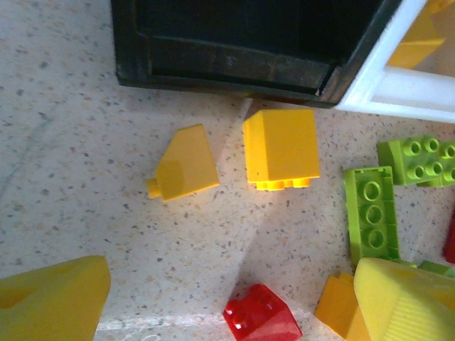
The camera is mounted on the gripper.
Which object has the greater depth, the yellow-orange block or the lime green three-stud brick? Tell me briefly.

The lime green three-stud brick, I'd say.

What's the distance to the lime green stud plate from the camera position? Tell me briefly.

Roughly 19 centimeters from the viewpoint.

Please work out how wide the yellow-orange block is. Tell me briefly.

4 centimeters wide.

